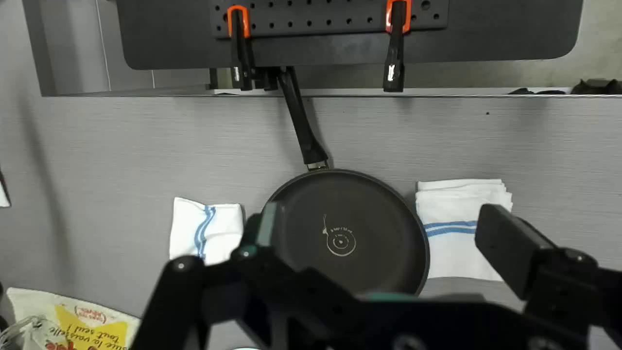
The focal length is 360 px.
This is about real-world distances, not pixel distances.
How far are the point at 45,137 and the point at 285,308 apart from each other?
94.1 centimetres

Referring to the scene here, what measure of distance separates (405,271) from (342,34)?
0.436 metres

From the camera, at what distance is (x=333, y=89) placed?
0.655 m

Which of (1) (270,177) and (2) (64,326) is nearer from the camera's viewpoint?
(1) (270,177)

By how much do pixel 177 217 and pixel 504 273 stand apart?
28.82 inches

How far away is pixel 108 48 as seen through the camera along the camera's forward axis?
101.4 centimetres

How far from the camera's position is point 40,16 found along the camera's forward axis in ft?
2.630

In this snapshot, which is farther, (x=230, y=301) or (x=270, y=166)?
(x=270, y=166)

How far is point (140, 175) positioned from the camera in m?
0.770

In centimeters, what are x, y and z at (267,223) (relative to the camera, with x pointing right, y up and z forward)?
(-1.8, -1.8, 13.9)

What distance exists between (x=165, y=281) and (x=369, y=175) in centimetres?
52.9

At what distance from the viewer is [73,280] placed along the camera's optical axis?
92.4cm

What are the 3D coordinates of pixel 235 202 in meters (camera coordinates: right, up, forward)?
(-0.157, -0.053, 0.732)

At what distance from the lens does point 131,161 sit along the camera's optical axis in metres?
0.766

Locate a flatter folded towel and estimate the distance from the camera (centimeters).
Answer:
(457, 258), 62.9 centimeters

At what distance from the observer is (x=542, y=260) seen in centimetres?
11.8

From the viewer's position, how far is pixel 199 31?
19.93 inches
